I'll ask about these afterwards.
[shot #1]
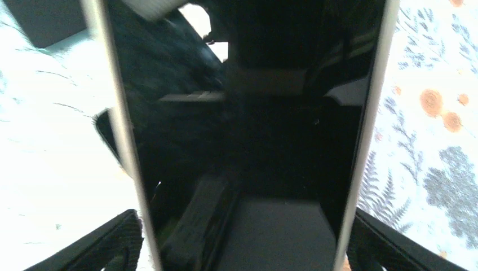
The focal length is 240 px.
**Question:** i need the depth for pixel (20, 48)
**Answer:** 20.9 cm

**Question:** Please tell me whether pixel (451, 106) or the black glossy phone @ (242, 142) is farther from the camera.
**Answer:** Pixel (451, 106)

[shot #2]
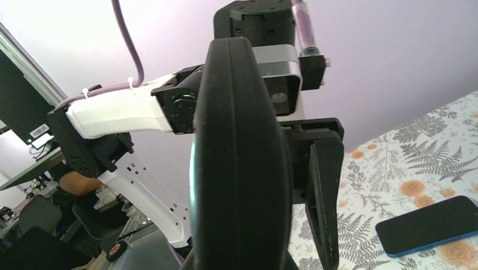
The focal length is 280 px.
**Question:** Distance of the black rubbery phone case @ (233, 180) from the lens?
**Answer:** 5.4 cm

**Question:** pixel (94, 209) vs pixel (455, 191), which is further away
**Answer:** Pixel (94, 209)

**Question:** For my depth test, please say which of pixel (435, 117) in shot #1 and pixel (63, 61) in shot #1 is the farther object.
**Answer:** Pixel (435, 117) in shot #1

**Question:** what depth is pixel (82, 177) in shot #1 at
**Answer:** 21.0 cm

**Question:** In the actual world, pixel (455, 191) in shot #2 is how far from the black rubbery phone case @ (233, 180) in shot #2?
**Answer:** 55.4 cm

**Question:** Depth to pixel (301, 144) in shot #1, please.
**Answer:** 9.0 cm

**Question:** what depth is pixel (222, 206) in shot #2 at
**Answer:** 5.3 cm

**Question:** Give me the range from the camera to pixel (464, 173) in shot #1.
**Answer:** 30.7 cm

